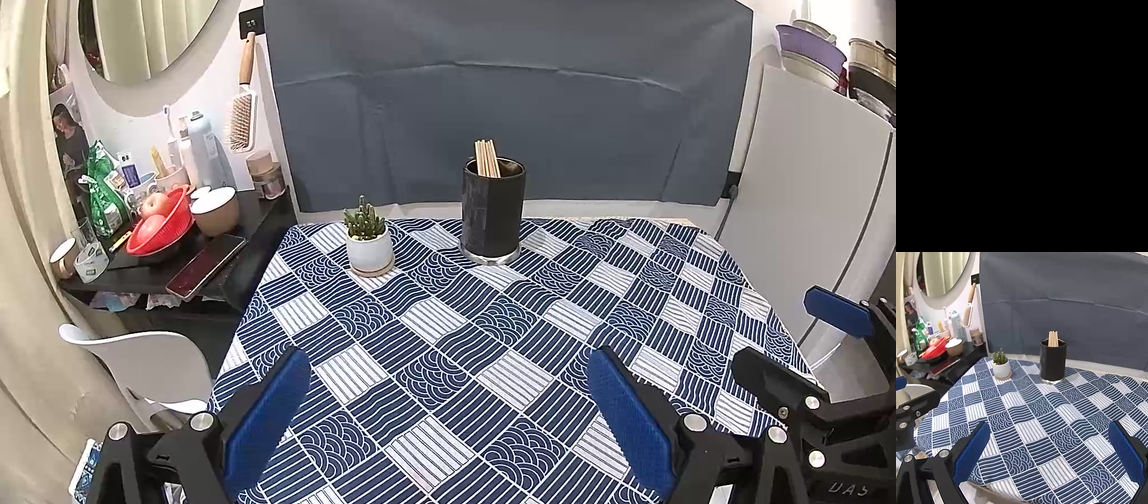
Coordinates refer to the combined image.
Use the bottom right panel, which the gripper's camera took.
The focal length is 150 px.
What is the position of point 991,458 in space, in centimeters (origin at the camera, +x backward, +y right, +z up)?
(-35.5, -9.0, -21.6)

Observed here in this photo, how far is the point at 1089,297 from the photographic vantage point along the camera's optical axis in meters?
0.531

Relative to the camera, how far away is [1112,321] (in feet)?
1.800

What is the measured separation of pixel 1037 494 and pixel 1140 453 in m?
0.309

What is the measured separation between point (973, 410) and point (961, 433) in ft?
0.349

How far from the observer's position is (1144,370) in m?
0.597

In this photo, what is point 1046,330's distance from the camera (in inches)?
27.69

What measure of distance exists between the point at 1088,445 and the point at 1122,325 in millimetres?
557

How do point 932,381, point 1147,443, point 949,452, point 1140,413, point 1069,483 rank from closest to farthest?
point 949,452
point 1069,483
point 1147,443
point 1140,413
point 932,381

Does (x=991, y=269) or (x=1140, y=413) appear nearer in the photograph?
(x=1140, y=413)

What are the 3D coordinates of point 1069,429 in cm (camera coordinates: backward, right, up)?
(-41.0, 14.0, -15.7)

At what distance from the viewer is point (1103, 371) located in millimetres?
703

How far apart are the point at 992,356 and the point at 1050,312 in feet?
1.491

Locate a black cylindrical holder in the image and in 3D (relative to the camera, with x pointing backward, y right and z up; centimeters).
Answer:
[1052,362], at (-55.4, 11.8, 5.9)

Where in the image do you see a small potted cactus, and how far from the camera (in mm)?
[1001, 364], 634 mm

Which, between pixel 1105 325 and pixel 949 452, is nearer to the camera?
pixel 949 452

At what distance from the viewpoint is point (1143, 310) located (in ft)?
1.464

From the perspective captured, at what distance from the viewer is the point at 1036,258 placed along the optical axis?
50.8 cm

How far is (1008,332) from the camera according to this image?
78.3cm
